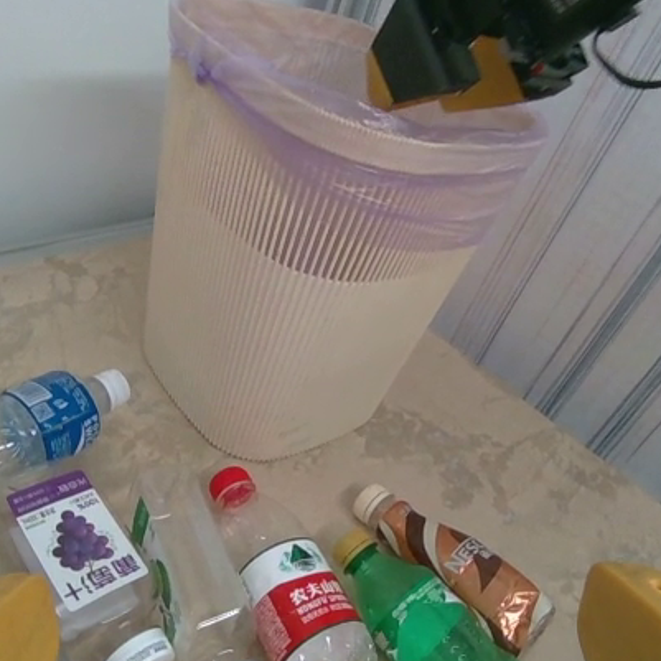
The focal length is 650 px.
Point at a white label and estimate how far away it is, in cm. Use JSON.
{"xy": [88, 556], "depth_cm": 39.4}
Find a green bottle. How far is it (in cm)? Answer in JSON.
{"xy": [421, 625], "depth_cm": 41.7}
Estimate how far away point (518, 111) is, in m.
0.483
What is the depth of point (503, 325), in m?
0.807
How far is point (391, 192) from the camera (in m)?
0.377
